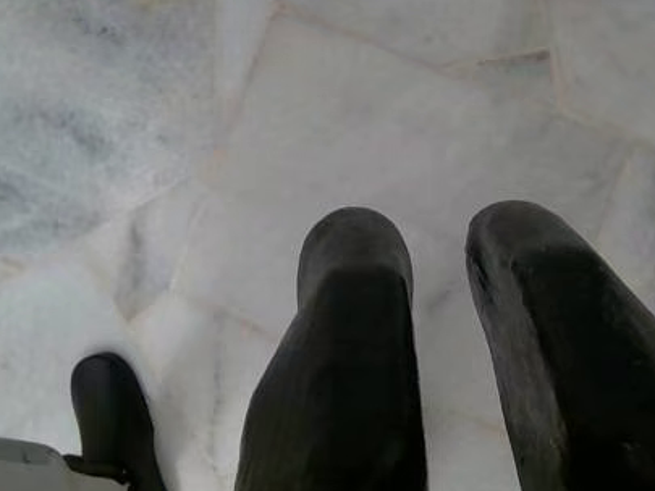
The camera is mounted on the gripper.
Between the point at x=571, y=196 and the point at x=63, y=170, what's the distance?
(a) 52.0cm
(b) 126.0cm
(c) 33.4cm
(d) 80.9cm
(a)
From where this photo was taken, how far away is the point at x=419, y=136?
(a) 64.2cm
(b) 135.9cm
(a)
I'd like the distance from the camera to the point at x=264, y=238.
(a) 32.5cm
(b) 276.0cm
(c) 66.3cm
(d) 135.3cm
(c)
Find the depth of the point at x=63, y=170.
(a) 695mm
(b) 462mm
(a)
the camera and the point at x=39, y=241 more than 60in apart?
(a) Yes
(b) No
(b)
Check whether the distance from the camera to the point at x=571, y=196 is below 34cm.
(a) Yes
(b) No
(b)
